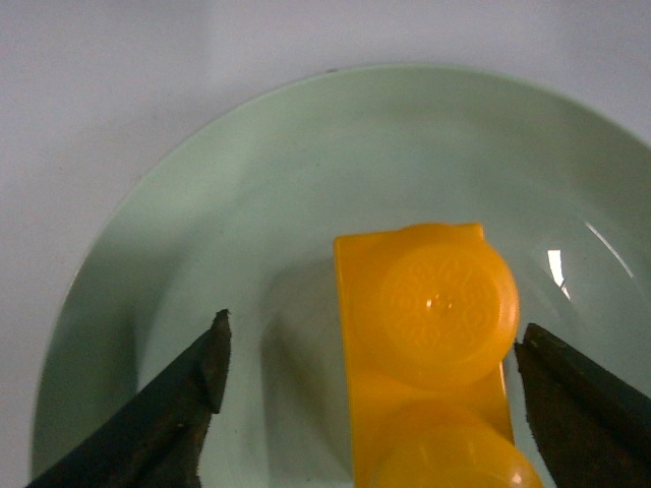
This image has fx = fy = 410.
Roughly how far is point column 393, row 210 from point column 272, row 364 in the actual scene? No need to be exact.
6 cm

How far is point column 204, row 349 from me, looking through this camera? No need to be exact.
9 cm

I'd like the distance from the camera to point column 272, row 364. No need to be exact.
11 cm

What depth would a depth sensor at the camera report for point column 619, row 150? No need to be exact.
10 cm

